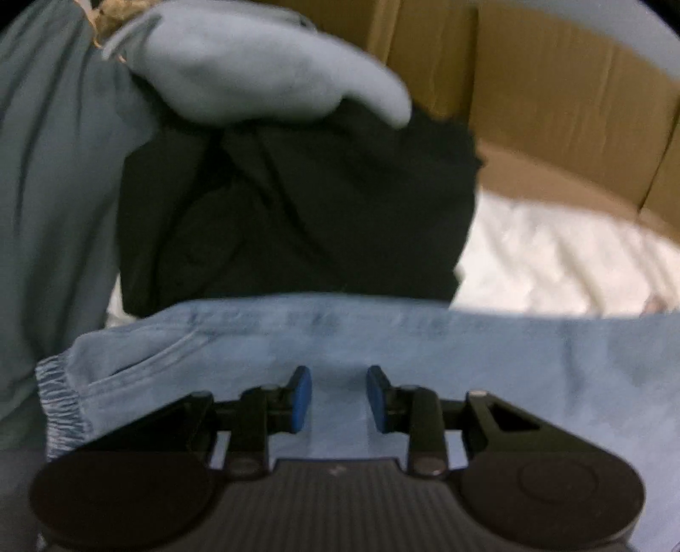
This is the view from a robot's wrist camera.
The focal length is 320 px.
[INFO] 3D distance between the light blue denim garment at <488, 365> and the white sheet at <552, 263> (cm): 12
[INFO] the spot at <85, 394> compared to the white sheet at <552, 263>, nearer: spot at <85, 394>
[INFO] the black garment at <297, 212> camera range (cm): 18
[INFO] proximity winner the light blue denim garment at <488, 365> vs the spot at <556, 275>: light blue denim garment at <488, 365>
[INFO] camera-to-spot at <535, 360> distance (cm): 16
